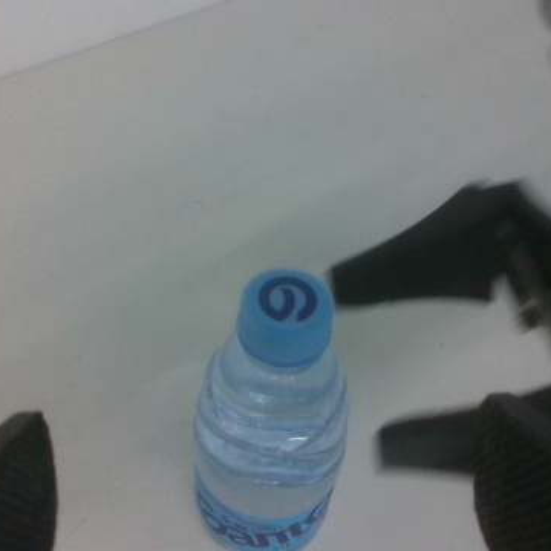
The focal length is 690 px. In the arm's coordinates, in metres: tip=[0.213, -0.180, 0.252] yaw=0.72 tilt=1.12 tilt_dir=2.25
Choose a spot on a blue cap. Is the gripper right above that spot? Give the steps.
Blue cap: at (288, 303)
Spot straight below the gripper: below the image
Offset right in the image ≈ 0.015 m
Offset up in the image ≈ 0.090 m
Image right, in the arm's axes = (cos(yaw), sin(yaw)) = (cos(0.72), sin(0.72)) = (0.752, 0.659)
Image up, in the arm's axes = (-sin(yaw), cos(yaw)) = (-0.659, 0.752)
Move = offset right × image right + offset up × image up = 0.015 × (0.752, 0.659) + 0.090 × (-0.659, 0.752) = (-0.048, 0.078) m
Goal = tip + move = (0.213, -0.180) + (-0.048, 0.078) = (0.165, -0.102) m
Length of the move = √((-0.048)² + 0.078²) = 0.092 m
Lined up (within 0.02 m)? 0.092 ≥ 0.02, so no
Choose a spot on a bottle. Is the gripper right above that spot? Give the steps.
Bottle: at (271, 412)
Spot straight below the gripper: below the image
Offset right in the image ≈ 0.011 m
Offset up in the image ≈ 0.075 m
Image right, in the arm's axes = (cos(yaw), sin(yaw)) = (cos(0.72), sin(0.72)) = (0.752, 0.659)
Image up, in the arm's axes = (-sin(yaw), cos(yaw)) = (-0.659, 0.752)
Move = offset right × image right + offset up × image up = 0.011 × (0.752, 0.659) + 0.075 × (-0.659, 0.752) = (-0.041, 0.064) m
Goal = tip + move = (0.213, -0.180) + (-0.041, 0.064) = (0.172, -0.116) m
Length of the move = √((-0.041)² + 0.064²) = 0.076 m
Lined up (within 0.02 m)? 0.076 ≥ 0.02, so no
